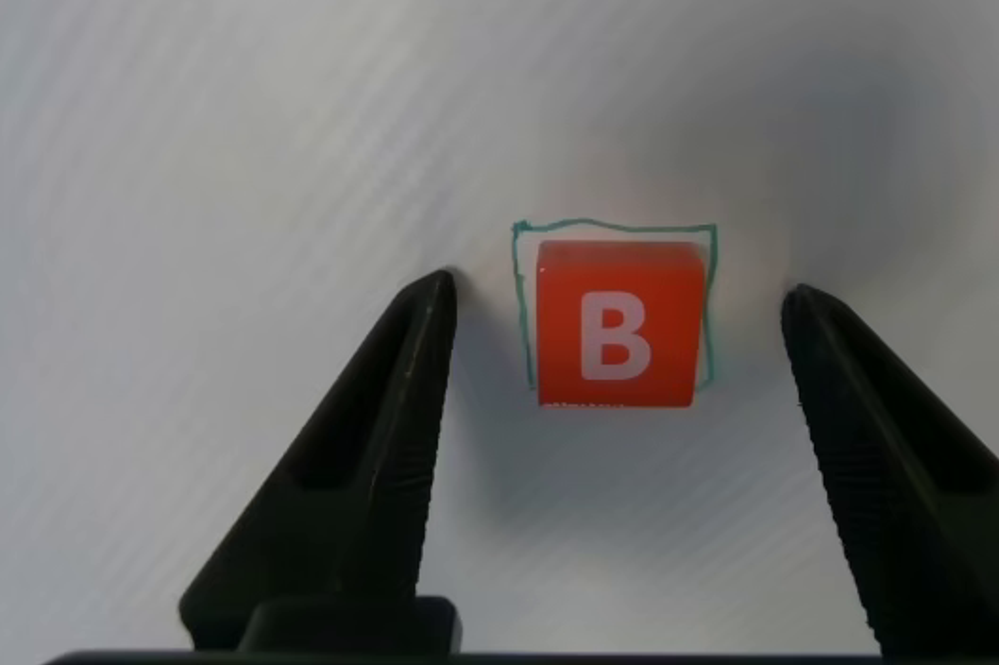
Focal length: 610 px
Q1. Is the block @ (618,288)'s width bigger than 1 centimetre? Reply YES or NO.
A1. YES

